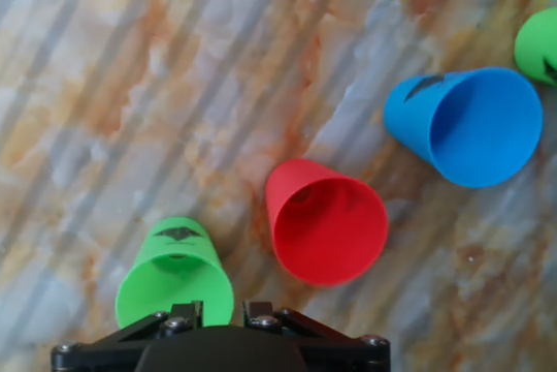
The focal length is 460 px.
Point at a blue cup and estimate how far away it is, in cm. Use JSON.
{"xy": [464, 117], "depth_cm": 35.8}
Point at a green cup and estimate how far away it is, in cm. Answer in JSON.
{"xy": [177, 275], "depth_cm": 38.3}
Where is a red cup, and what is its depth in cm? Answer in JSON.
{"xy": [326, 210], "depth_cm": 37.6}
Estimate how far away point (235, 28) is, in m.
0.348
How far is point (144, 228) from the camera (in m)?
0.382
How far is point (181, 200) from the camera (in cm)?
37.9
